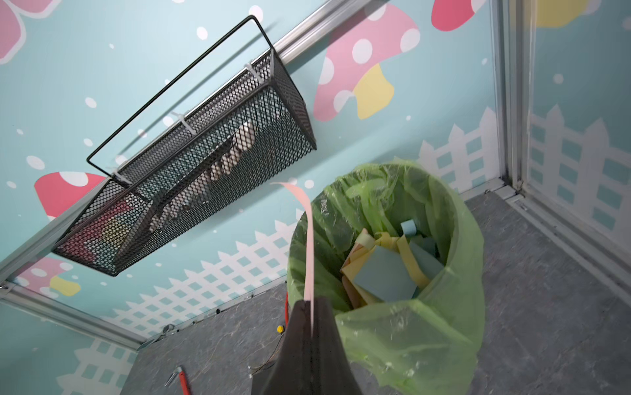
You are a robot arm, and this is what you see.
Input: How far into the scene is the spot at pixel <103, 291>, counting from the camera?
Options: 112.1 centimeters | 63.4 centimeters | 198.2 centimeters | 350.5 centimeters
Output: 63.4 centimeters
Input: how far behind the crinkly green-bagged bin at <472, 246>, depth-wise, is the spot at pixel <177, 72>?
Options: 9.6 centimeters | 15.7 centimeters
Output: 15.7 centimeters
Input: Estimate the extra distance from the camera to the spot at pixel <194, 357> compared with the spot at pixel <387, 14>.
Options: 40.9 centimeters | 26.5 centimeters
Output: 26.5 centimeters
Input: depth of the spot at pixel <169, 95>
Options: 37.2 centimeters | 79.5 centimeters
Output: 37.2 centimeters
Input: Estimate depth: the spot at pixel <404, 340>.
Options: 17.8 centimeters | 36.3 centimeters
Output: 17.8 centimeters
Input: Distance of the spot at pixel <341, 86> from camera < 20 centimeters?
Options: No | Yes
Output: No
